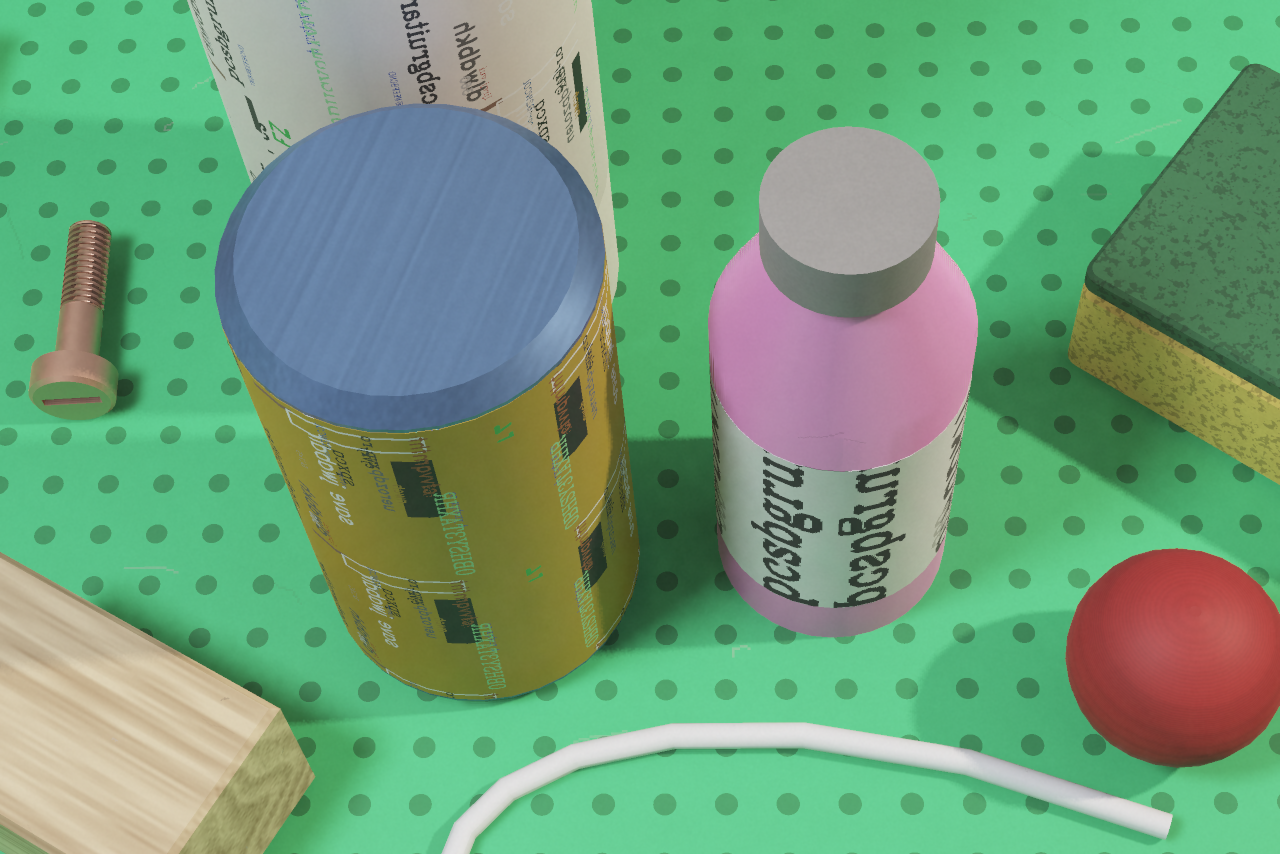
Q: Depth estimate for the ball at (x=1176, y=657), please.
A: approximately 16.0 inches
Q: i need the depth for the bolt at (x=79, y=332)
A: approximately 19.1 inches
Q: How far does the can at (x=441, y=391) sit from the bolt at (x=79, y=332)?
A: approximately 6.6 inches
Q: how far between the bottle at (x=839, y=387) and the ball at (x=1176, y=657)
A: approximately 3.5 inches
Q: What distance is the bottle at (x=839, y=387) from the camera at?
A: approximately 14.7 inches
Q: Give the depth of the can at (x=441, y=391) relative to the camera.
A: approximately 13.7 inches
Q: How far does the camera sit from the spot at pixel (x=602, y=215)?
A: approximately 18.5 inches
Q: Where along the depth axis is the spot at pixel (x=566, y=556), counting from the camera?
A: approximately 16.0 inches
